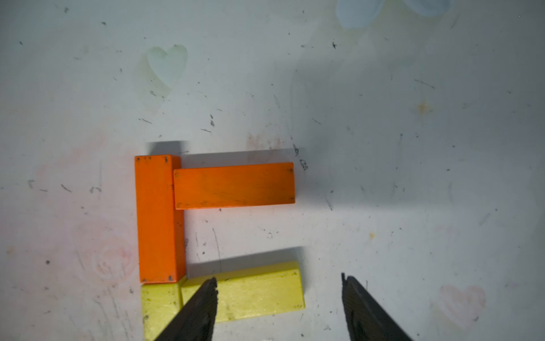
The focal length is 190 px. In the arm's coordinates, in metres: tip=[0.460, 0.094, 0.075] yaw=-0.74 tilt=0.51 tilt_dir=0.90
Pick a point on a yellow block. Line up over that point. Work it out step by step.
Yellow block: pixel (264, 290)
Spot straight below the gripper: (279, 247)
Error right in the image ≈ -0.011 m
Error up in the image ≈ -0.025 m
Image right, in the arm's axes = (cos(yaw), sin(yaw)) = (cos(-0.74), sin(-0.74)) = (0.738, -0.674)
Image up, in the arm's axes = (-sin(yaw), cos(yaw)) = (0.674, 0.738)
Move = error right × image right + error up × image up = -0.011 × (0.738, -0.674) + (-0.025) × (0.674, 0.738) = (-0.025, -0.011) m
Target = tip + move = (0.460, 0.094) + (-0.025, -0.011) = (0.435, 0.083) m
Length of the move = √((-0.025)² + (-0.011)²) = 0.027 m
Lined up already (within 0.02 m)? 0.027 ≥ 0.02, so no
